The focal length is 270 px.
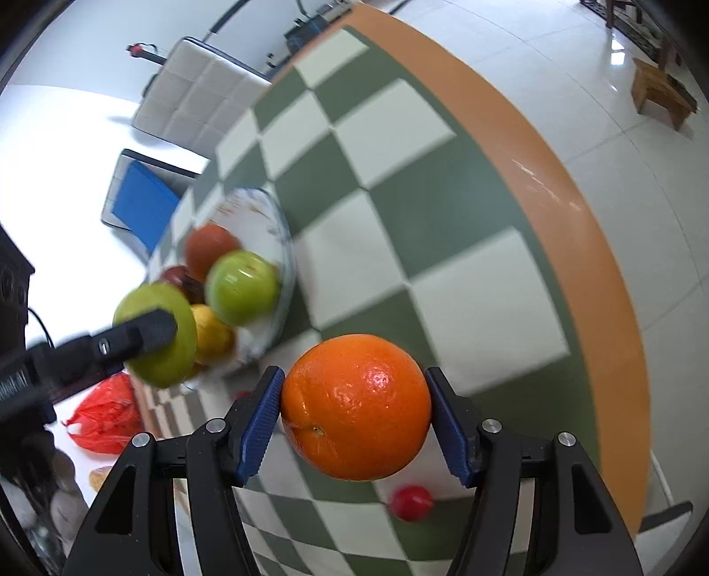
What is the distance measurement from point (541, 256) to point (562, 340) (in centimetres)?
4.7

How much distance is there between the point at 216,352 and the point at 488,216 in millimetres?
243

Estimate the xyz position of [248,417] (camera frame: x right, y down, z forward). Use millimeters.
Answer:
(-33, 37, 77)

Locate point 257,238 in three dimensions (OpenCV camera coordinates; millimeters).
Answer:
(-85, -56, 231)

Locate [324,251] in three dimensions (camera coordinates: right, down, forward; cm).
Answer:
(-2.1, -3.7, 20.1)

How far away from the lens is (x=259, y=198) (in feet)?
0.682

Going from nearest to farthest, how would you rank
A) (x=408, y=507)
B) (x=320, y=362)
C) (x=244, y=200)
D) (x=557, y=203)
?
(x=320, y=362) → (x=557, y=203) → (x=408, y=507) → (x=244, y=200)

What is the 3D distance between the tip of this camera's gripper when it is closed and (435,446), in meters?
0.081

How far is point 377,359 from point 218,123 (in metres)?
1.069

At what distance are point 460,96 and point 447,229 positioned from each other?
10.2 centimetres

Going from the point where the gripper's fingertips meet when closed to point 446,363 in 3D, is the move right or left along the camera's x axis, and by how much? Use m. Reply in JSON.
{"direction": "right", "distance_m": 0.054}

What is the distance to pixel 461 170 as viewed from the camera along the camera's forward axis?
145mm

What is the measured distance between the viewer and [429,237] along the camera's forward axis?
6.20 inches

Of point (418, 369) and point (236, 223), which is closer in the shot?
point (418, 369)

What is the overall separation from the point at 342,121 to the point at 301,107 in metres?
0.067

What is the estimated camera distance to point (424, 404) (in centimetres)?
8.7

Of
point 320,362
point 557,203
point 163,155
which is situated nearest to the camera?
point 320,362

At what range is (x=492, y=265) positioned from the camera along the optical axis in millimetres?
138

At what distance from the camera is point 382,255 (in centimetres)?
17.5

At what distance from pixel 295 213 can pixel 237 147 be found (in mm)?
163

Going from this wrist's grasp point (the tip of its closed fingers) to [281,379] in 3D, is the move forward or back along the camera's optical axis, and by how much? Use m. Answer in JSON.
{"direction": "back", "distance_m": 0.025}

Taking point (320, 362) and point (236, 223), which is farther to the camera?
point (236, 223)

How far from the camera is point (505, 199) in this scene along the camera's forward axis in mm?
131

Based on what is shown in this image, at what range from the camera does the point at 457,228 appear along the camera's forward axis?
14.8 centimetres

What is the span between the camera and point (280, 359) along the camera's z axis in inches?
8.87

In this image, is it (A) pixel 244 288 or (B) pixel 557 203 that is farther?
(A) pixel 244 288

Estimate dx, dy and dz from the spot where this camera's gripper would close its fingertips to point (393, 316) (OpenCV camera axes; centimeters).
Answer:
(2.5, -2.7, 4.1)
